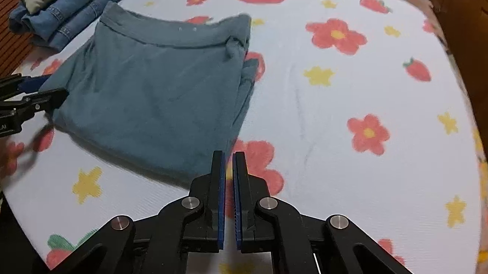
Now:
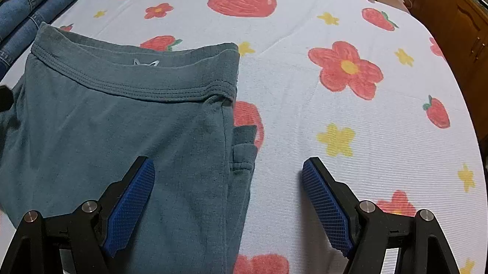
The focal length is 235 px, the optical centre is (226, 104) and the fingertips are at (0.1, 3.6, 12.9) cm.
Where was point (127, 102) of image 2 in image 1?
[173, 50]
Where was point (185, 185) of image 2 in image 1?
[208, 92]
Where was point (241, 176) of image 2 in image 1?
[245, 83]
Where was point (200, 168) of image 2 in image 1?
[219, 78]
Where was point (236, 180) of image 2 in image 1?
[242, 86]
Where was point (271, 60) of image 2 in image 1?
[277, 28]
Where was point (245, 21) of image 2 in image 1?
[262, 6]
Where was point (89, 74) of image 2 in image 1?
[145, 34]
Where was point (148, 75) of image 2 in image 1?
[188, 35]
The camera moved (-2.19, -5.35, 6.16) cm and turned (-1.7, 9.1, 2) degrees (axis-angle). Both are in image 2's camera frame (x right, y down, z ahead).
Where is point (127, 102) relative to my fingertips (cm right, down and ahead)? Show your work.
In image 1: (173, 50)
Lens distortion: small
With the camera's turn undone = (173, 50) rotated by (1.7, -9.1, -2) degrees = (129, 42)
Shift in y = 42 - 102 = -60 px
Pixels from centre = 42 - 104 = -62 px
Depth = (focal length × move down - pixels from centre × move ahead) / shift = (235 × (-5.35) - (-62) × 6.16) / (-60) = (-1257.25 - (-381.92)) / (-60) = -875.33 / (-60) = 14.6 cm
Right of the camera ≈ -6.6 cm
Down from the camera ≈ -0.1 cm
From the fingertips = (right, down, depth) - fingertips = (-6.6, -0.1, 14.6) - (0.1, 3.6, 12.9) = (-6.7, -3.7, 1.7) cm
Is that point where the fingertips would close? no
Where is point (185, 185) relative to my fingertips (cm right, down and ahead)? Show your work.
In image 1: (208, 92)
Lens distortion: small
With the camera's turn undone = (208, 92) rotated by (1.7, -9.1, -2) degrees = (169, 86)
Shift in y = 86 - 185 = -99 px
Pixels from centre = 86 - 104 = -18 px
Depth = (focal length × move down - pixels from centre × move ahead) / shift = (235 × (-5.35) - (-18) × 6.16) / (-99) = (-1257.25 - (-110.88)) / (-99) = -1146.37 / (-99) = 11.6 cm
Right of the camera ≈ -2.2 cm
Down from the camera ≈ 4.2 cm
From the fingertips = (right, down, depth) - fingertips = (-2.2, 4.2, 11.6) - (0.1, 3.6, 12.9) = (-2.3, 0.6, -1.3) cm
Is that point where the fingertips would close? maybe
